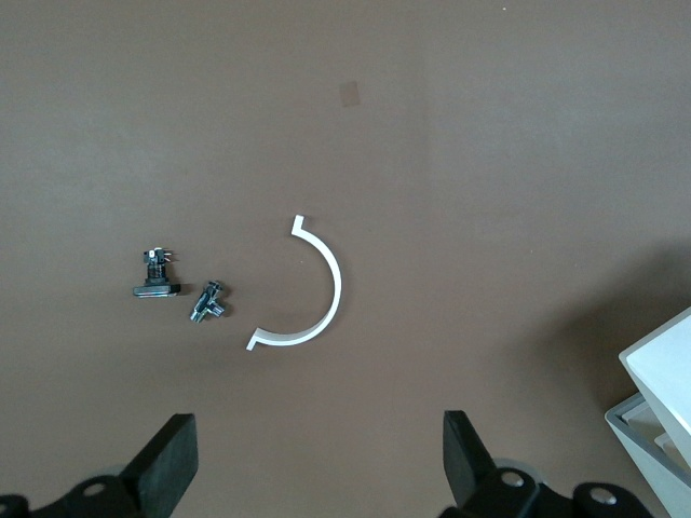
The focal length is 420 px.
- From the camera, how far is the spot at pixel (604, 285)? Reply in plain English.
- Relative to the camera, the spot at pixel (604, 285) sits at a depth of 22.2 in.
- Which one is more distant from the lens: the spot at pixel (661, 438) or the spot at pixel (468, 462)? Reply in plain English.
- Ranking the spot at pixel (661, 438) and the spot at pixel (468, 462) by depth, the farther comes out as the spot at pixel (661, 438).
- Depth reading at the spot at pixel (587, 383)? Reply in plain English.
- The range from the camera to the spot at pixel (587, 383) is 23.1 in.
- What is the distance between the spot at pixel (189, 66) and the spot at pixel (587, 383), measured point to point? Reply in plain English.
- The estimated distance from the spot at pixel (587, 383) to the spot at pixel (189, 66) is 27.1 in.
